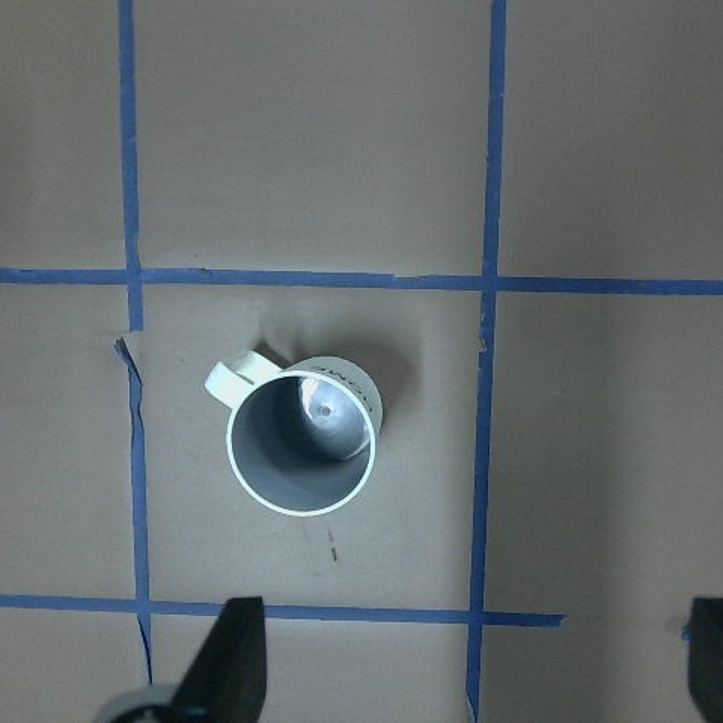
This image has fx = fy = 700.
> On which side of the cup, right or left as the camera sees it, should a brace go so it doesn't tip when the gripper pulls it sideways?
right
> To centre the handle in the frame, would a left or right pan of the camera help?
left
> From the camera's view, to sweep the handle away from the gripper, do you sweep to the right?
no
